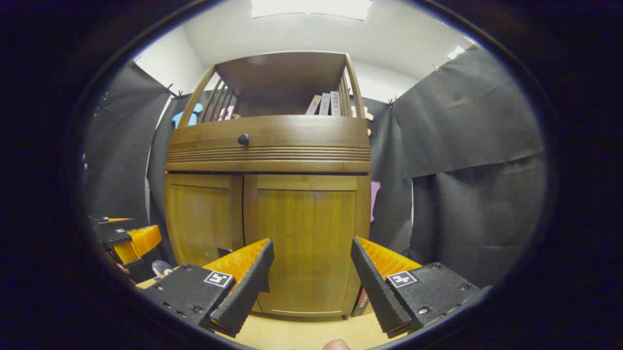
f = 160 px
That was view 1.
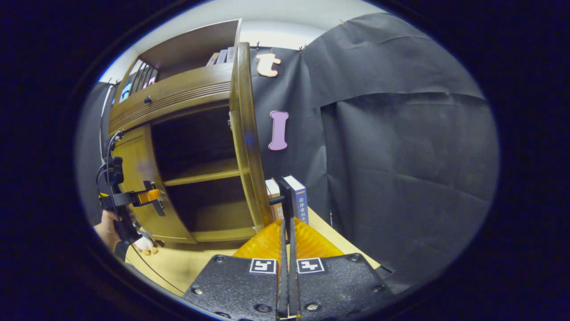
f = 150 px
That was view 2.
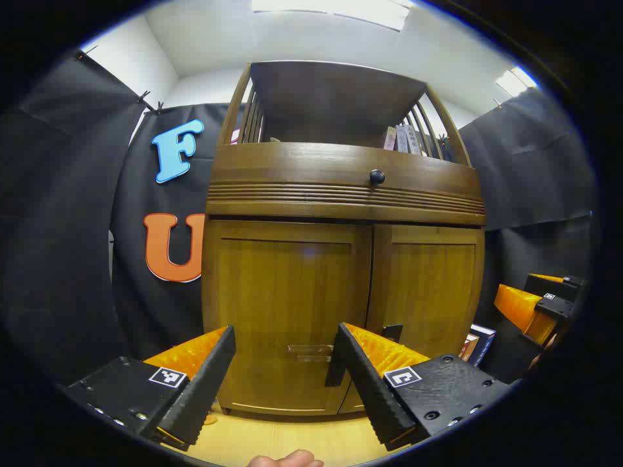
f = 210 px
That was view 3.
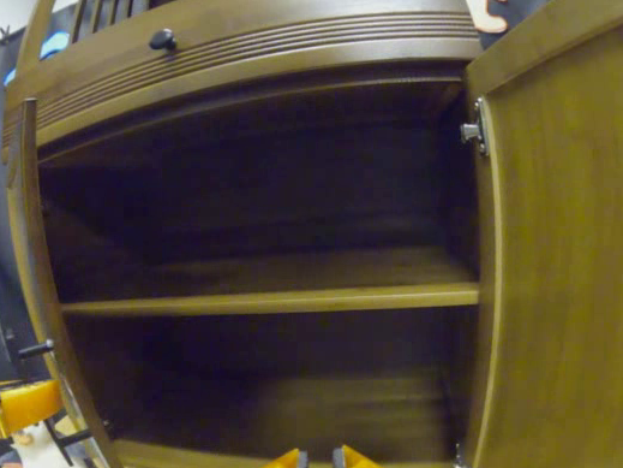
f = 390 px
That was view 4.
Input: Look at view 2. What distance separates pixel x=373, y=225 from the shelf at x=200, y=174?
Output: 0.827 m
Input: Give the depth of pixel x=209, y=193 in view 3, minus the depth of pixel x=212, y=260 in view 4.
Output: -0.329 m
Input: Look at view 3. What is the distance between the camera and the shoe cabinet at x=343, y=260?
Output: 0.316 m
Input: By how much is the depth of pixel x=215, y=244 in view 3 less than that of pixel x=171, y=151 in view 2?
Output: 0.257 m
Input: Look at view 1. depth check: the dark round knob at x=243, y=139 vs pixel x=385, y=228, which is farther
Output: pixel x=385, y=228
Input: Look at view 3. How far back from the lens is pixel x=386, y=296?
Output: 0.317 m
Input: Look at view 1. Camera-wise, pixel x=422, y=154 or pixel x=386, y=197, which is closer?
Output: pixel x=422, y=154
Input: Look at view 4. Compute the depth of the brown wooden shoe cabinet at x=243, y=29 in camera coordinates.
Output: 0.314 m
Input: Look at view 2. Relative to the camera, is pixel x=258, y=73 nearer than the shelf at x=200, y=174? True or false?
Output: false
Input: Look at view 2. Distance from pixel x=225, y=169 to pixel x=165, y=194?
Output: 0.226 m
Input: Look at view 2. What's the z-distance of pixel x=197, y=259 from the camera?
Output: 0.367 m
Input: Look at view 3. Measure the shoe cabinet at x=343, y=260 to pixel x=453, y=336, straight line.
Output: 0.345 m
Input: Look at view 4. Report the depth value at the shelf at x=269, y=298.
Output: 0.355 m
